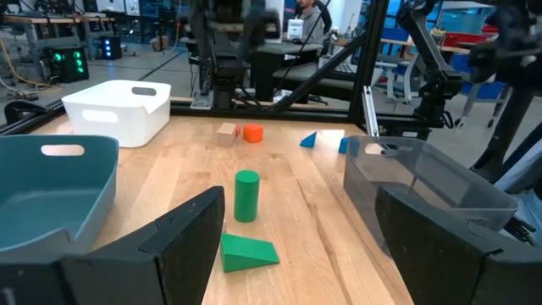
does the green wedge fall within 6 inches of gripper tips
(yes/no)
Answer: no
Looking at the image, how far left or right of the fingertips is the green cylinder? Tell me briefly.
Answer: Close to 1.7 inches left.
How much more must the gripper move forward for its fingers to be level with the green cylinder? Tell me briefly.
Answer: Approximately 7.7 inches.
